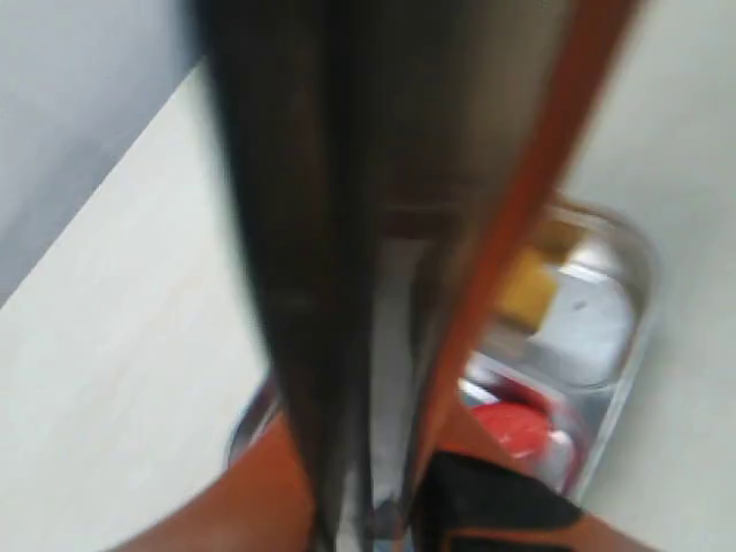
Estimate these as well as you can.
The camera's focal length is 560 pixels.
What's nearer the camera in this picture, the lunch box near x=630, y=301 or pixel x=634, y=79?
lunch box near x=630, y=301
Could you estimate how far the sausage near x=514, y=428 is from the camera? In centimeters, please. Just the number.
27.3
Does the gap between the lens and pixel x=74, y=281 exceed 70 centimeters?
no
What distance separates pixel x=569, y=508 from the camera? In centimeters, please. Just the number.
6.6
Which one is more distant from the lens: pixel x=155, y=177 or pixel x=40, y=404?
pixel x=155, y=177
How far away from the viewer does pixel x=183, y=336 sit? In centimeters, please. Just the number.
39.8
